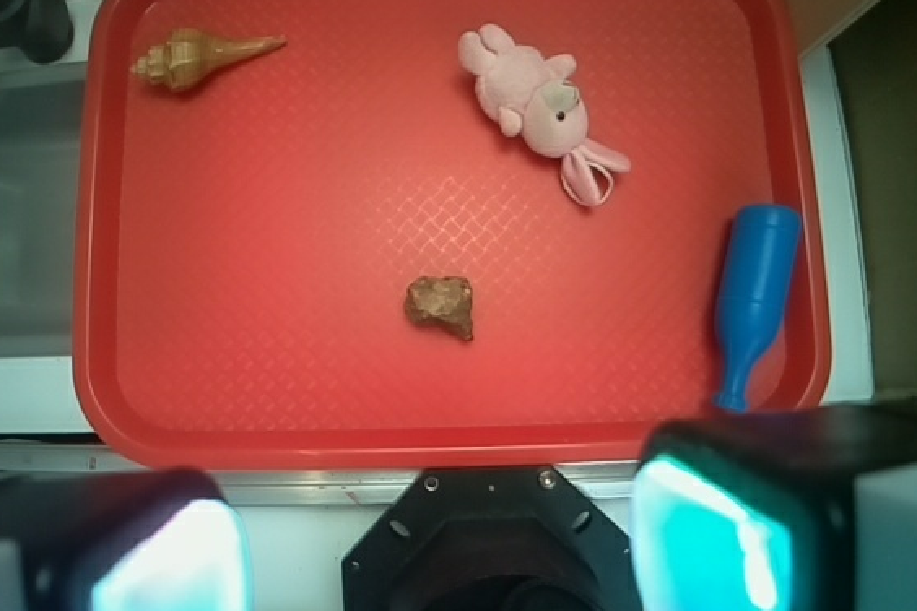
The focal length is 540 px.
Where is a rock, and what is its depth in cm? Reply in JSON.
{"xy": [441, 306], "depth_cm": 28.5}
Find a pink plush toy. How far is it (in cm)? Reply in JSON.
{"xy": [537, 106], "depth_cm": 28.4}
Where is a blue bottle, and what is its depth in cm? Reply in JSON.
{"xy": [755, 301], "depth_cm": 27.6}
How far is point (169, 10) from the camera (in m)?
0.31
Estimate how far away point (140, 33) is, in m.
0.31
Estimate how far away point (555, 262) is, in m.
0.30
